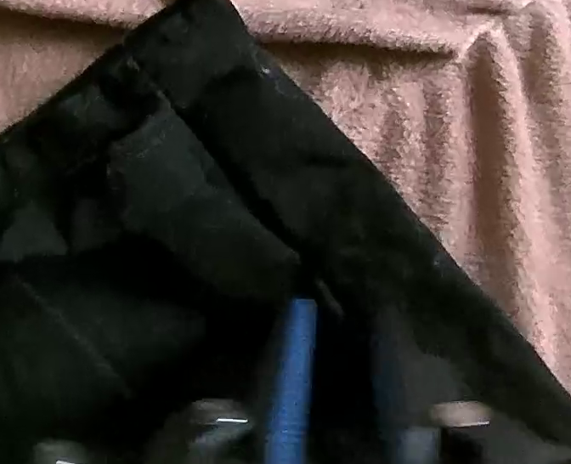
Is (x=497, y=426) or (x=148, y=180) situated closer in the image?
(x=497, y=426)

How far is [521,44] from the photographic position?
0.128 metres

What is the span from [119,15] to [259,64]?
39 mm

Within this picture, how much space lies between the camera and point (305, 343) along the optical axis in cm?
10.1

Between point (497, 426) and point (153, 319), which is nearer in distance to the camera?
point (497, 426)

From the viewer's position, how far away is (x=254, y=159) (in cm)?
11.4

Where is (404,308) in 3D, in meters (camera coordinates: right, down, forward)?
(0.026, 0.017, 0.112)

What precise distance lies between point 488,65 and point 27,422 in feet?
0.489

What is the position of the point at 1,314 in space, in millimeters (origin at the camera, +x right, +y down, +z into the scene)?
(-68, 21, 111)

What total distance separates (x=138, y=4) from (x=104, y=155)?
4.0 cm

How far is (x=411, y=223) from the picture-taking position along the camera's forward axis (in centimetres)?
11.2

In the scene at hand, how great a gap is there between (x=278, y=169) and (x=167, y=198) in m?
0.025

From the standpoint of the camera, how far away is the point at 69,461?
7.2 centimetres

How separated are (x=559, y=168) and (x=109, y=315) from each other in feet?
0.393

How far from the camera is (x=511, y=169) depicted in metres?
0.125

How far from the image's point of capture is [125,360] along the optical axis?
0.112 m

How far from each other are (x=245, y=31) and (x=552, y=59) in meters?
0.088

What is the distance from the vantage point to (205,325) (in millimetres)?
115

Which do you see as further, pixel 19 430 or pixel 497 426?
pixel 19 430

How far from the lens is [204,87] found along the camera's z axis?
0.113 m

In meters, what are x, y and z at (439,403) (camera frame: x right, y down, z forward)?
(0.025, 0.029, 0.080)
